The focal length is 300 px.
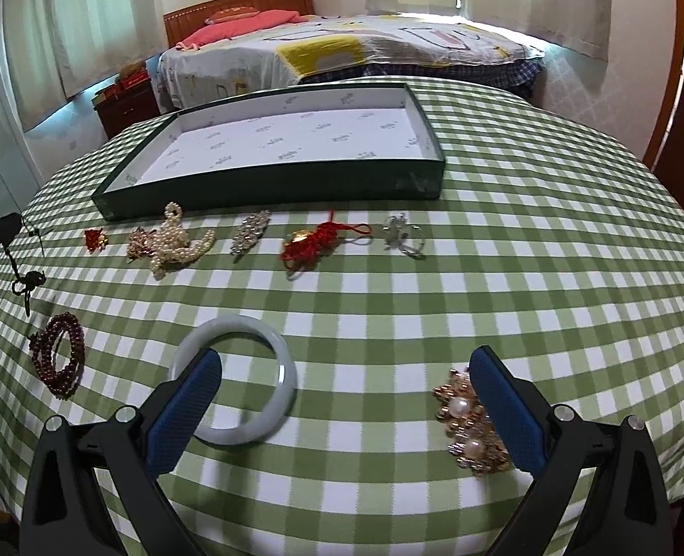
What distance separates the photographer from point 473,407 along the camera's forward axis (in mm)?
112

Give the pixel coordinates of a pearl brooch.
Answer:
[473,424]

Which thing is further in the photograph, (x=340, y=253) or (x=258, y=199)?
(x=258, y=199)

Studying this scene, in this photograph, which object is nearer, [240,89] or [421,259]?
[421,259]

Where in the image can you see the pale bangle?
[239, 385]

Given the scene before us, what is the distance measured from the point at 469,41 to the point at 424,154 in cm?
109.9

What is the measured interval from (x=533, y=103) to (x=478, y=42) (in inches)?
24.48

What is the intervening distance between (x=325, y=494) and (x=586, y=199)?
0.318 m

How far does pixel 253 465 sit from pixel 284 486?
17 millimetres

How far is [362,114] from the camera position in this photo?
33.0 centimetres

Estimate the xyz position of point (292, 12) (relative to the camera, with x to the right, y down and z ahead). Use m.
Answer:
(-0.389, -2.017, 1.604)

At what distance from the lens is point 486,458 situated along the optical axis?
0.101m

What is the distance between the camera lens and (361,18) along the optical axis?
4.421 feet

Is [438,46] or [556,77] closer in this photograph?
[438,46]

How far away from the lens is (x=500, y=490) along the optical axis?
0.094 metres

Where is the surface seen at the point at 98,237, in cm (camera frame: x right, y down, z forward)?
(-24.0, -3.6, 22.1)

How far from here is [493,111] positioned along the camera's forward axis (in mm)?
341

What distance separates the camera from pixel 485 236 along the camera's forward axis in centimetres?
19.0

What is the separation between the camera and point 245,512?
0.318ft
